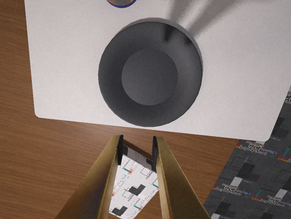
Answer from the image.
- please estimate depth for the box at (133, 184)
(Unit: cm) No need to be exact. Leave out the unit.
= 34
- Compute the depth of the plate at (150, 74) in camera coordinates. (Unit: cm) No need to be exact. Leave out the unit.
= 30
- How much is the distance from the plate at (150, 74) to the box at (133, 184)? (Unit: cm) No need to be exact. Leave out the unit.
= 22
